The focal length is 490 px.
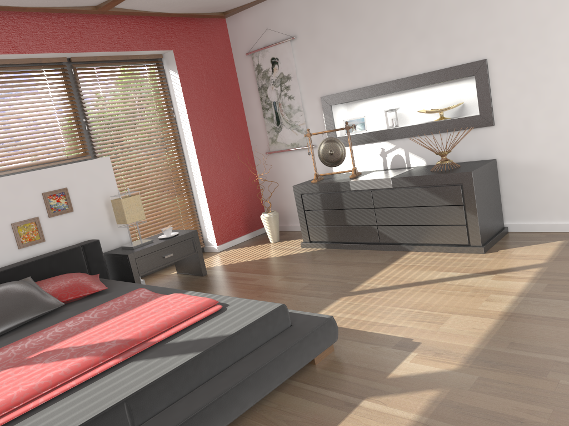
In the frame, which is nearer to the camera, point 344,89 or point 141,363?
point 141,363

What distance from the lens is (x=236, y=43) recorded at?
5.38m

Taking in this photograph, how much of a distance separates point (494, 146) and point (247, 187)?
2.69 metres

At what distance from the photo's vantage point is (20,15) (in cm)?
384

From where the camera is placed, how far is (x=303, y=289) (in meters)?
3.56

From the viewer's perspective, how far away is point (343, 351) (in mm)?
2520

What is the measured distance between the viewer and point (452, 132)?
13.4 feet

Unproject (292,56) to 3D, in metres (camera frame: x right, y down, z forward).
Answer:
(0.07, -1.57, 4.92)

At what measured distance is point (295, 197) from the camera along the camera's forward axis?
15.2 ft

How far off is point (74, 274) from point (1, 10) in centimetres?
197

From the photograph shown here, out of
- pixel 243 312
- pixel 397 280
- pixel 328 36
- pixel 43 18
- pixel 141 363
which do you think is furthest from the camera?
pixel 328 36

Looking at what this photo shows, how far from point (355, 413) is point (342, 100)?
3.28 metres

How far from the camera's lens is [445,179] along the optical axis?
3.62 m

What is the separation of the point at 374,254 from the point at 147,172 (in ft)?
7.70

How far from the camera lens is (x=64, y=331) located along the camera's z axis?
2607 mm

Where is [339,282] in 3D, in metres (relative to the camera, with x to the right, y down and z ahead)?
(0.39, 0.50, 3.56)

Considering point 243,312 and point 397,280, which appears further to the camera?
point 397,280

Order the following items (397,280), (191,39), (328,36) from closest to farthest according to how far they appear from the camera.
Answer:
(397,280) < (328,36) < (191,39)

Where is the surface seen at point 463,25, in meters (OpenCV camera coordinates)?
(1.38, -1.45, 3.80)

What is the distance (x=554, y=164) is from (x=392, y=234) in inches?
51.2

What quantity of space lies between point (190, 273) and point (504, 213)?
2755 mm

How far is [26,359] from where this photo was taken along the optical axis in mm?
2276

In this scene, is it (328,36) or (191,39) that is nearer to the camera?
(328,36)
